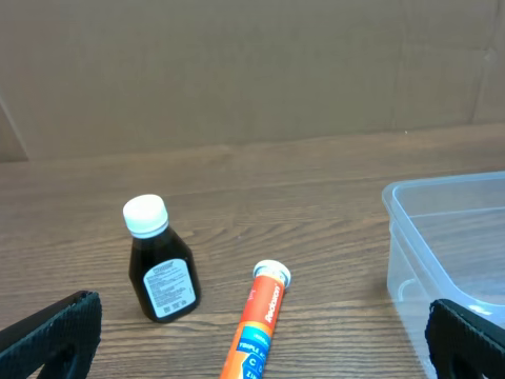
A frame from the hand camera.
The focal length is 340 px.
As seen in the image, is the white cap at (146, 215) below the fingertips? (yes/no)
No.
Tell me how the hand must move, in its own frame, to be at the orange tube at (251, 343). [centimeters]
In gripper coordinates, the offset from the fingertips to the orange tube at (251, 343) is 0.7 cm left, 13.0 cm down and 9.8 cm forward.
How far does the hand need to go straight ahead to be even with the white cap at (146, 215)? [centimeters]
Around 14.7 cm to go.
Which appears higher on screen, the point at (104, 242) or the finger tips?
In the photo, the point at (104, 242) appears higher than the finger tips.
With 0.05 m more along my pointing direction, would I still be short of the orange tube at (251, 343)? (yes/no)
yes
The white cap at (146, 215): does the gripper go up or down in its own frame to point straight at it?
For pointing at the white cap at (146, 215), the required vertical shift in the gripper's own frame is down.
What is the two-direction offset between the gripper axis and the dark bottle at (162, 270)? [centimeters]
It's 7.8 cm left and 10.1 cm down in the gripper's frame.
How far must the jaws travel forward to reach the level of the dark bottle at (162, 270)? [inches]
Estimated 5.6 in.
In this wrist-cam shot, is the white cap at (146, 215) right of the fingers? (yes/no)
no
